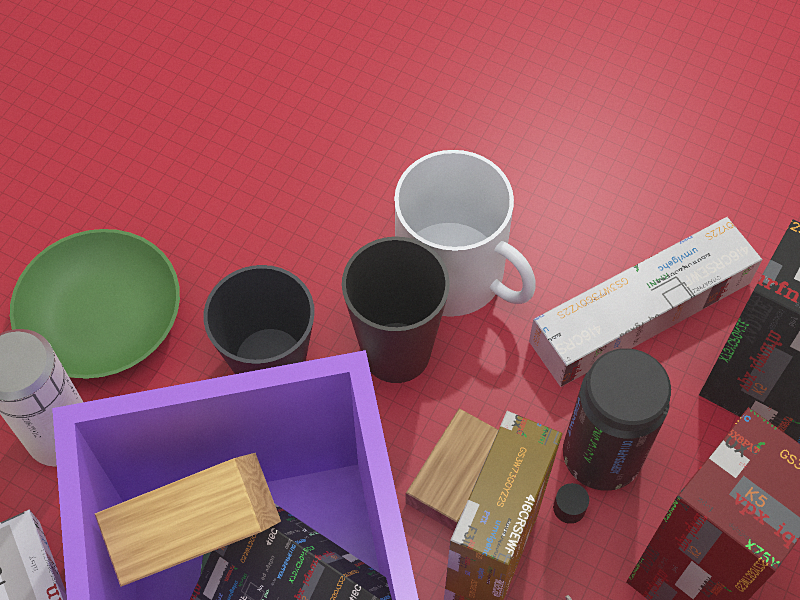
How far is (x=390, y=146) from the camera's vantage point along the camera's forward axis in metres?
1.07

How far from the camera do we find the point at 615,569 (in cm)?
89.5

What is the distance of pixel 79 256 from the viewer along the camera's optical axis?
39.56 inches

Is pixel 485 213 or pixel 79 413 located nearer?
pixel 79 413

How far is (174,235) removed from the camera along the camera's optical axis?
1.03m

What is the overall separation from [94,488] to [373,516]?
183 mm

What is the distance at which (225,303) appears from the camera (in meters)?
0.93

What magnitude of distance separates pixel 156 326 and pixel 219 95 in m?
0.24

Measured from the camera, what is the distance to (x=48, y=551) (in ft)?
2.92

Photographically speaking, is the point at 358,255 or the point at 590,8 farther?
the point at 590,8

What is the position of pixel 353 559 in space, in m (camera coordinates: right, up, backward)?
(-0.030, -0.169, -0.801)

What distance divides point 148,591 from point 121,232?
0.29 meters

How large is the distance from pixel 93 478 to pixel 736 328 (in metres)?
0.45

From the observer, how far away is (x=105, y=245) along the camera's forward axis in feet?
3.30

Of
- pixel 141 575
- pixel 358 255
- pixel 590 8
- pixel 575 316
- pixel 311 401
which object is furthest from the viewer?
pixel 590 8

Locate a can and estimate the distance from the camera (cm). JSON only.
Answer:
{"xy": [33, 391], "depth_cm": 82.1}

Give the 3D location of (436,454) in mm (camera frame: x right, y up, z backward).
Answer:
(27, -114, -911)

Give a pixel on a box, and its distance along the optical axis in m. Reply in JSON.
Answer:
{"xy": [728, 520], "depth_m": 0.716}

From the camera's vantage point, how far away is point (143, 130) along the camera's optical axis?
1.08 m
